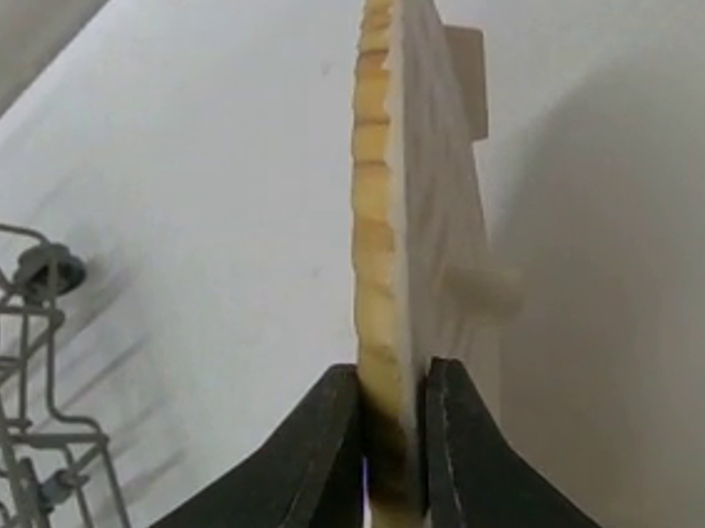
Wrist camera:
Question: What's farther from the viewpoint: point <275, 188> or point <150, 3>?
Answer: point <150, 3>

Question: Of point <260, 484> and point <407, 417>, which is a longer way from the camera?
Answer: point <407, 417>

Question: I need to know if point <282, 292> is closer than 30 cm to the camera. Write 1 for yes and 0 for no.
Answer: 0

Question: What depth would a depth sensor at the camera report for point <78, 379>?
Answer: 52.2 cm

Question: Depth to point <369, 457>, please.
Answer: 13.7 cm

Question: How far is point <260, 484> located from point <369, 457>?
Answer: 4.2 cm

